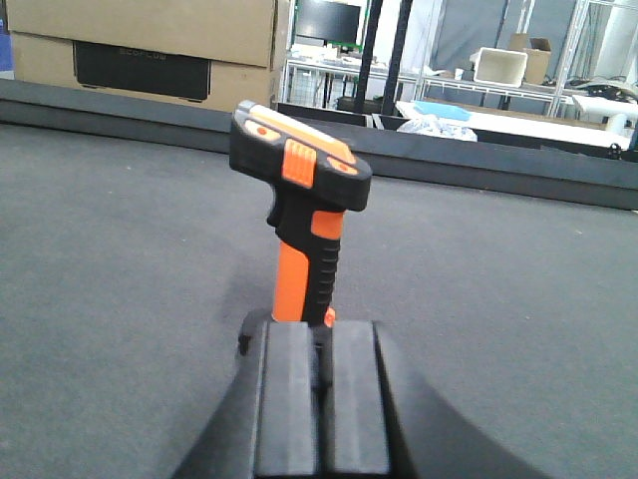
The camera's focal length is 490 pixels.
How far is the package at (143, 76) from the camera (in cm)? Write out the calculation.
Actual size ~ 8.5 cm
Endpoints: (140, 97), (147, 51)
Size in the image = sqrt((147 - 140)**2 + (97 - 51)**2) = 47 px
Distance from the camera = focal length * actual size / size in the image = 490 * 8.5 / 47 = 88.6 cm
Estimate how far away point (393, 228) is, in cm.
67.8
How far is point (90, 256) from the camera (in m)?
0.493
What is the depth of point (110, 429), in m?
0.298
